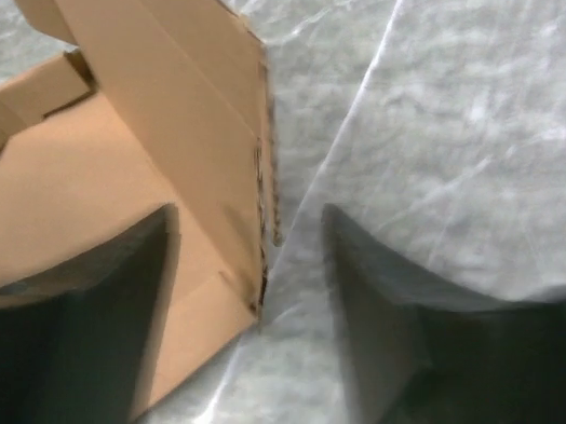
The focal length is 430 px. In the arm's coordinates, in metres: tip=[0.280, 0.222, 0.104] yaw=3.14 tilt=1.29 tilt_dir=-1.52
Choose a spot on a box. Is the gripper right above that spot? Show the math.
Box: at (16, 175)
Going straight down, the gripper lands at: (288, 263)
Gap right in the picture: about -0.182 m
Gap up in the picture: about 0.063 m
Picture right, in the arm's axes = (cos(yaw), sin(yaw)) = (cos(3.14), sin(3.14)) = (-1.000, 0.002)
Picture up, in the arm's axes = (-sin(yaw), cos(yaw)) = (-0.002, -1.000)
Move = gap right * picture right + gap up * picture up = -0.182 * (-1.000, 0.002) + 0.063 * (-0.002, -1.000) = (0.182, -0.063) m
Target = tip + move = (0.280, 0.222) + (0.182, -0.063) = (0.462, 0.159) m
Distance to move = sqrt(0.182^2 + (-0.063)^2) = 0.193 m
Lined up (within 0.02 m)? 0.193 >= 0.02, so no
